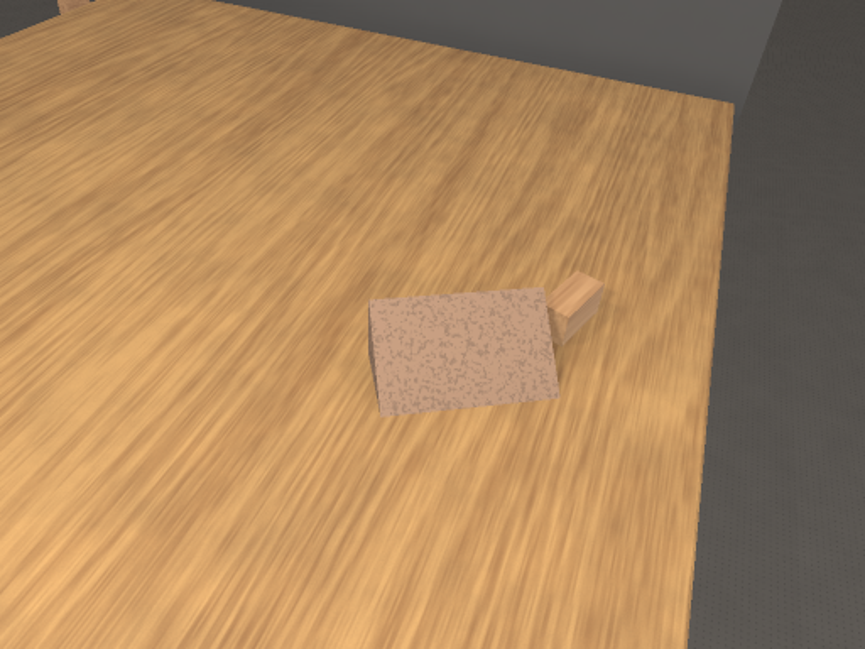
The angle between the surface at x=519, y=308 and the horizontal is 38°.
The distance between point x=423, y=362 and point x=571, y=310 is 11.4 cm.
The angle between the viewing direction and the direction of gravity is 49°.
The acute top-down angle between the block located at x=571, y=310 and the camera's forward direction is 35°.
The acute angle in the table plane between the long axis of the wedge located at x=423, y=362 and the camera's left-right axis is 11°.
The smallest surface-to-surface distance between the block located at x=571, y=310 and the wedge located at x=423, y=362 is 0.6 cm.
